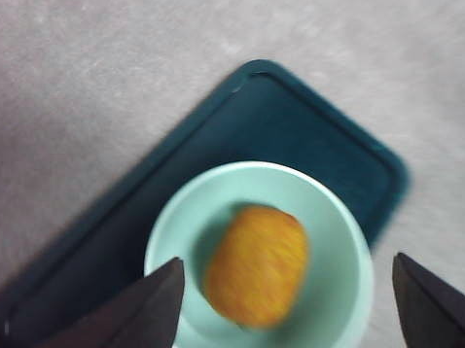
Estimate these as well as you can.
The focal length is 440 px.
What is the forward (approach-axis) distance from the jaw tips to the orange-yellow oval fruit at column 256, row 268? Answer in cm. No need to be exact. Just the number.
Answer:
11
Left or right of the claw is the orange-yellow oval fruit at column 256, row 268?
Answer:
left
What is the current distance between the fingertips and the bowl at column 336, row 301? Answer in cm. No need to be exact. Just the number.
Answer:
15
